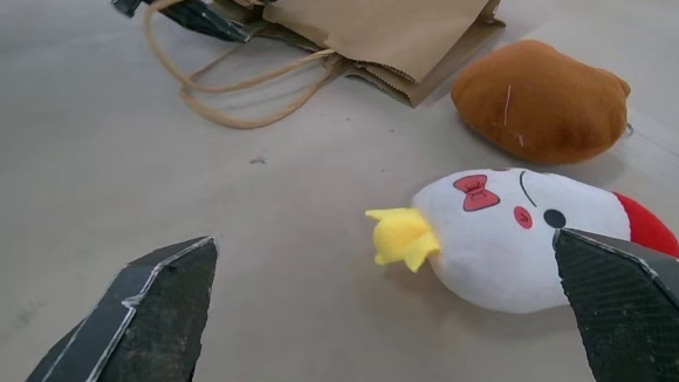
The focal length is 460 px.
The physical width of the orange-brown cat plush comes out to 5.9 centimeters.
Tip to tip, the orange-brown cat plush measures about 9.1 centimeters.
